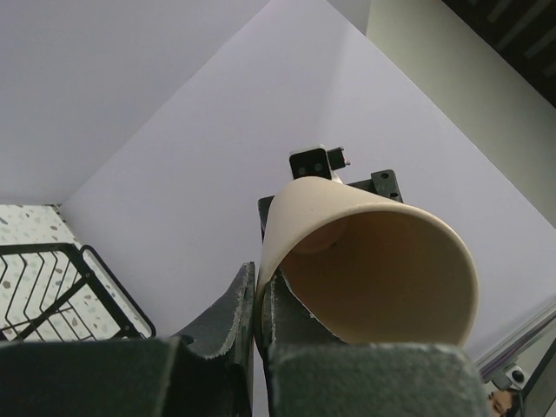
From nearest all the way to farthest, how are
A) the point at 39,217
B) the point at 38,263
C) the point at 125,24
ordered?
1. the point at 125,24
2. the point at 38,263
3. the point at 39,217

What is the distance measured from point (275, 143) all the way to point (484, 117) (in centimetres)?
162.4

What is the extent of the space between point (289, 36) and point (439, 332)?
889mm

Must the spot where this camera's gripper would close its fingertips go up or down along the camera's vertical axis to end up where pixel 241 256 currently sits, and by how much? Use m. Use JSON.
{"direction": "down", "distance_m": 0.095}

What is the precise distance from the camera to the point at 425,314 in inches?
5.99

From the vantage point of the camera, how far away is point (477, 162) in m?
0.785

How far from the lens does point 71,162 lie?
2.841 ft

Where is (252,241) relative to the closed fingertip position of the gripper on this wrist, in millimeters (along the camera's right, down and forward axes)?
(-73, 56, 738)

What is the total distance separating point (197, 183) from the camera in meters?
0.916

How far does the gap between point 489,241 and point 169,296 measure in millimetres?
820

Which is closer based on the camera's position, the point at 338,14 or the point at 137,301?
the point at 338,14

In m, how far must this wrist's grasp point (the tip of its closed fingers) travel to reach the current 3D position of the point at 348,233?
0.103

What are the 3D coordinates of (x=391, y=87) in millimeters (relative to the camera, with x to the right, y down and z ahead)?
(264, -303, 823)

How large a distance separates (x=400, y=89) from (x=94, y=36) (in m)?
0.669

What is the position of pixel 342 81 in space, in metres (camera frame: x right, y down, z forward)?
(0.148, -0.326, 0.845)

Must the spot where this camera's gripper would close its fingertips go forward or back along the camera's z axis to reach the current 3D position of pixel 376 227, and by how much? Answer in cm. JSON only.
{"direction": "forward", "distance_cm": 5.1}

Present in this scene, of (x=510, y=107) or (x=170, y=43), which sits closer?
(x=170, y=43)

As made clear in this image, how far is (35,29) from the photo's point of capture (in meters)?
0.552

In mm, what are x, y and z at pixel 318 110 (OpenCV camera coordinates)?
(88, -254, 856)

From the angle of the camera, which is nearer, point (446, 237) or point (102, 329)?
point (446, 237)

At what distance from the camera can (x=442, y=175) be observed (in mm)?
799

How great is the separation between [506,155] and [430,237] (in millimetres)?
2164

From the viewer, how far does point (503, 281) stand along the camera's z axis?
2.535 feet

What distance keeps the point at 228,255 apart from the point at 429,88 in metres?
1.688

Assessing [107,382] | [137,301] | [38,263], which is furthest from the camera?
[137,301]

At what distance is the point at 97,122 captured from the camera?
0.816 m

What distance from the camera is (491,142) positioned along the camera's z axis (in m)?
1.919
